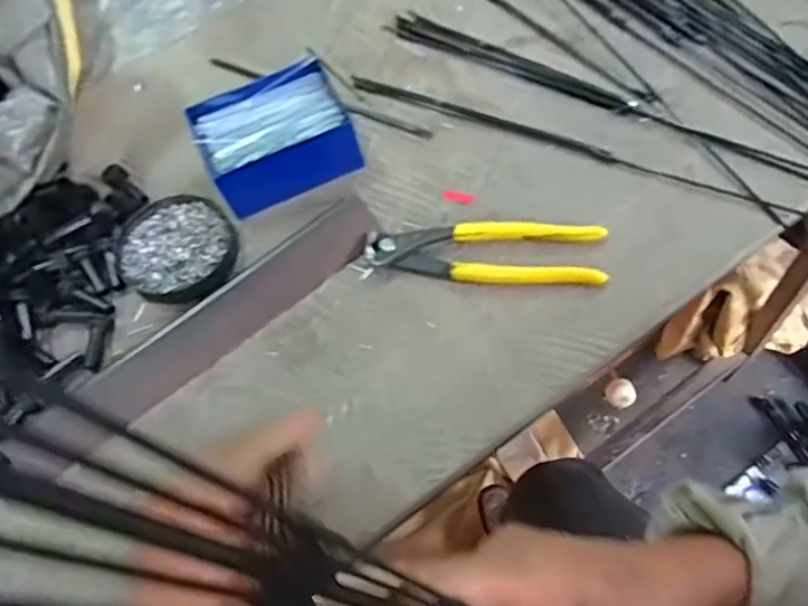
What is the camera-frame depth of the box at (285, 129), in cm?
47.9
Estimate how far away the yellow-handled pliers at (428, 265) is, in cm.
44.3
